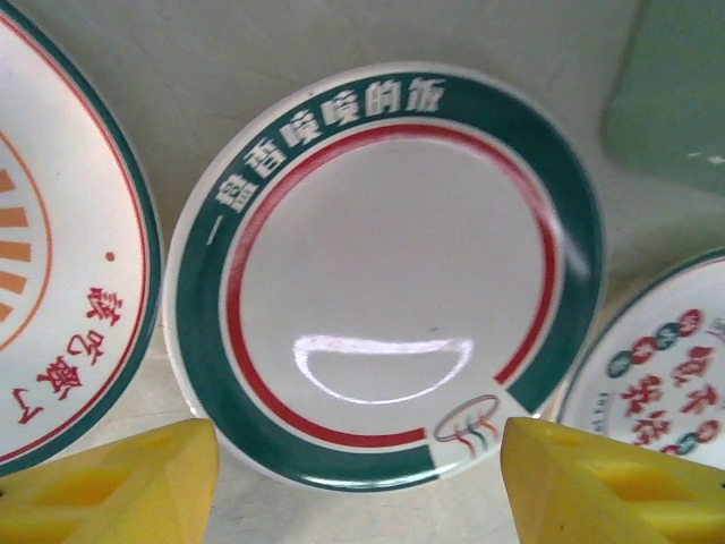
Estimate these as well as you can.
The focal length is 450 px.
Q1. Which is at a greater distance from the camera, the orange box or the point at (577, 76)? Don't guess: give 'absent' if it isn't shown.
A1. absent

